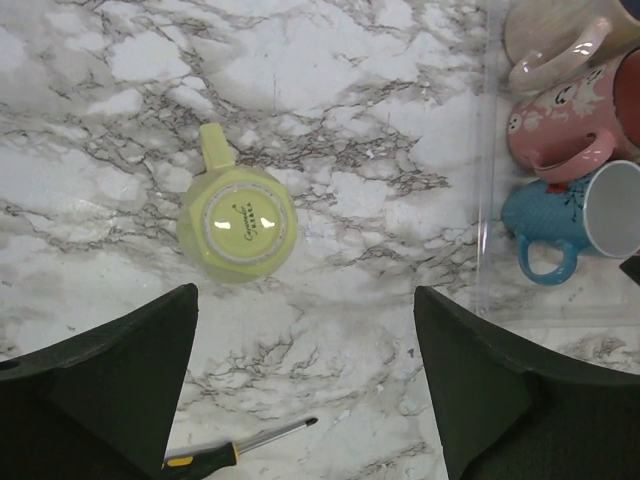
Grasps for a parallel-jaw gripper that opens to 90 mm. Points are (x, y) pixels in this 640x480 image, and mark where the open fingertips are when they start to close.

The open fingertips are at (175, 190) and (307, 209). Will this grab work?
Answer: Yes

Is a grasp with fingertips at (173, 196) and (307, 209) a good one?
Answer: Yes

